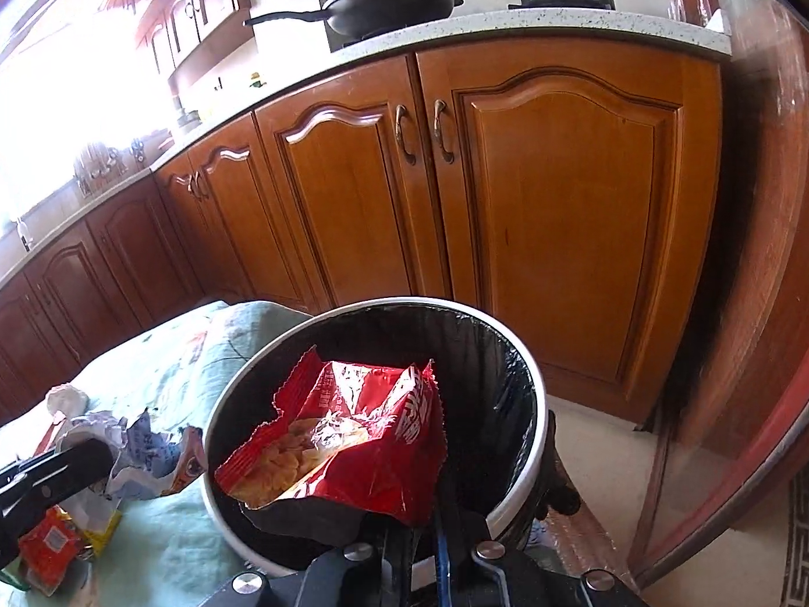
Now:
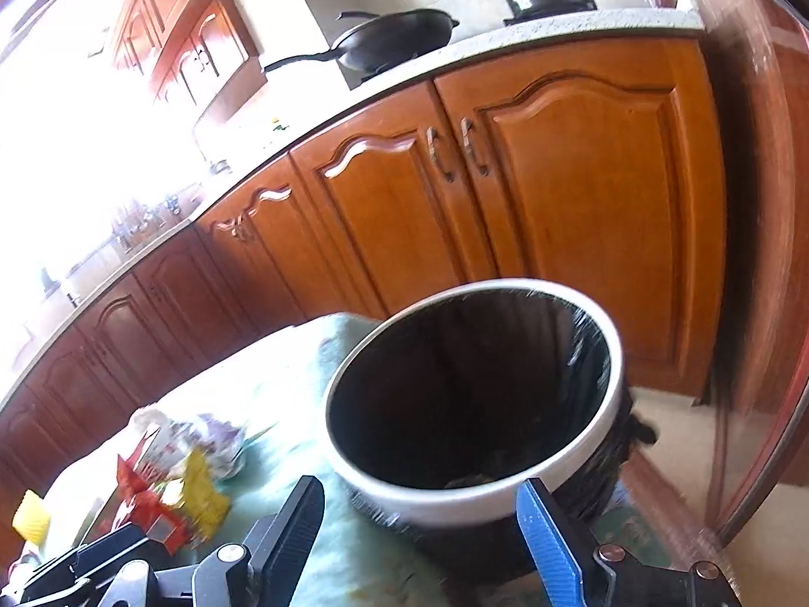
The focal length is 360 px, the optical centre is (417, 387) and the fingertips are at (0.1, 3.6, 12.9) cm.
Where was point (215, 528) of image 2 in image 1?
[104, 543]
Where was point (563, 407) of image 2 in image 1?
[481, 448]
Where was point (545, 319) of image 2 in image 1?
[472, 349]
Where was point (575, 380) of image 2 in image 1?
[499, 426]
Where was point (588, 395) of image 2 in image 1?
[510, 446]
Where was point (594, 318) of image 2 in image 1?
[526, 364]
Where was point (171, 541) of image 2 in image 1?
[64, 554]
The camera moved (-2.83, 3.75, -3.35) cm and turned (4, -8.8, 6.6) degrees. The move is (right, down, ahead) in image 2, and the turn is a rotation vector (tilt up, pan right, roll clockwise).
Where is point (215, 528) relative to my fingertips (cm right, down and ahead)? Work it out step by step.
Same point in image 1: (104, 543)
Lens distortion: too large to triangulate
Depth by eye ≈ 21.3 cm
Right of the camera ≈ -14.4 cm
Down from the camera ≈ 10.0 cm
From the fingertips = (right, down, depth) - fingertips = (-14.4, 10.0, 21.3) - (0.1, 3.6, 12.9) = (-14.5, 6.4, 8.4) cm
Between the fingers? no
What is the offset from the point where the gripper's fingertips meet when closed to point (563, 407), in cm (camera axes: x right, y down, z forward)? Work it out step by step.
Same point in image 1: (481, 448)
Lens distortion: small
With the camera's turn undone = (481, 448) rotated by (-4, 8.8, -6.6) degrees = (550, 466)
Parallax in y = 466 - 407 = 59 px
Pixels from centre = 466 - 387 = 79 px
Depth = (focal length · move down - pixels from centre · move ahead) / parallax = (360 · 3.75 - 79 · (-3.35)) / 59 = (1350 - (-264.65)) / 59 = 1614.65 / 59 = 27.4 cm
Right of the camera ≈ 11.8 cm
Down from the camera ≈ 1.6 cm
From the fingertips = (right, down, depth) - fingertips = (11.8, 1.6, 27.4) - (0.1, 3.6, 12.9) = (11.7, -2.0, 14.5) cm
Between the fingers? no
